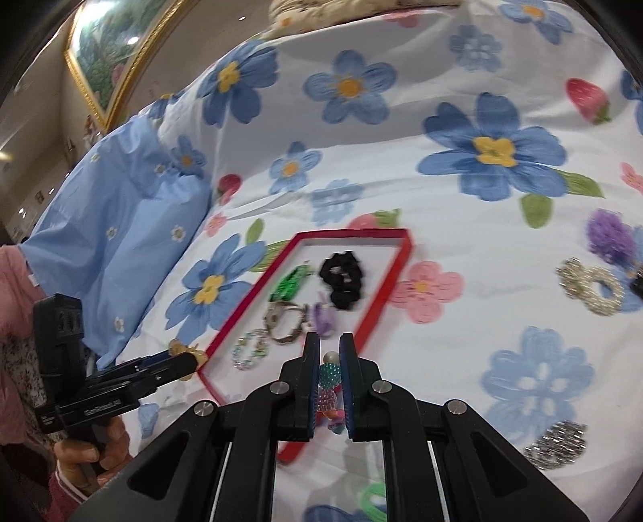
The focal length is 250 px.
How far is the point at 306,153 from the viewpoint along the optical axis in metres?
0.507

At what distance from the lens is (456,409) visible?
0.198 feet

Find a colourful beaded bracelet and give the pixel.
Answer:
[330,386]

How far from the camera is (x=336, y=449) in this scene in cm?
17.5

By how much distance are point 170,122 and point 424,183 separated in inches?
31.02

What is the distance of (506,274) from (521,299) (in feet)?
0.114

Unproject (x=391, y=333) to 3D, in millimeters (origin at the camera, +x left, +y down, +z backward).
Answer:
(-65, 58, -239)

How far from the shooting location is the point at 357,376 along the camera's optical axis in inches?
3.22

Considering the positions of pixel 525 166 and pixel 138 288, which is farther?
pixel 138 288

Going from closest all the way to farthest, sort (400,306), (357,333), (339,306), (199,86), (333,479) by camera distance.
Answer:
(333,479) → (357,333) → (400,306) → (339,306) → (199,86)

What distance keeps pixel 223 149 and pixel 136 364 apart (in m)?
0.587

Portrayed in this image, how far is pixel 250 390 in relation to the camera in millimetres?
269

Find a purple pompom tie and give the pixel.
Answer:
(609, 237)

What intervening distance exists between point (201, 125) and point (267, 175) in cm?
26.3

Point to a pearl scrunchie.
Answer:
(591, 287)

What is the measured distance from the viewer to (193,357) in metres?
0.185

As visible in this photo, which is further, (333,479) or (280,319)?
(280,319)

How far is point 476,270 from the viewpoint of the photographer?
0.230m

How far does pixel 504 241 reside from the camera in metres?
0.229

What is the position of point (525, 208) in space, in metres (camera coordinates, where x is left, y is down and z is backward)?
(-0.253, -0.085, -0.232)
